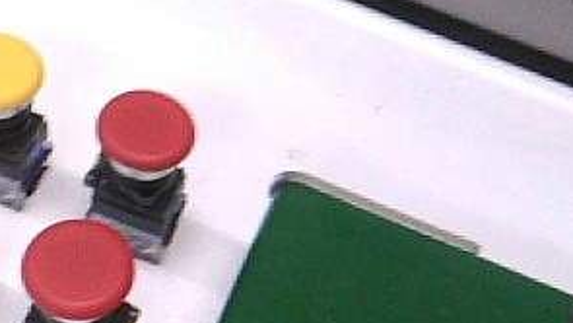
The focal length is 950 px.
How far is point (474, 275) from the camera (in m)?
0.353
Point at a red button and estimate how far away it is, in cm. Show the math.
Pixel: (76, 265)
Edges: (22, 270), (133, 270)
Size in the image = 133 − 22 = 111 px
Actual size ≈ 3.7 cm
Depth = focal length × actual size / size in the image = 950 × 3.7 / 111 = 31.7 cm
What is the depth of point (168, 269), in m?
0.409
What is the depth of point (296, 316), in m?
0.332
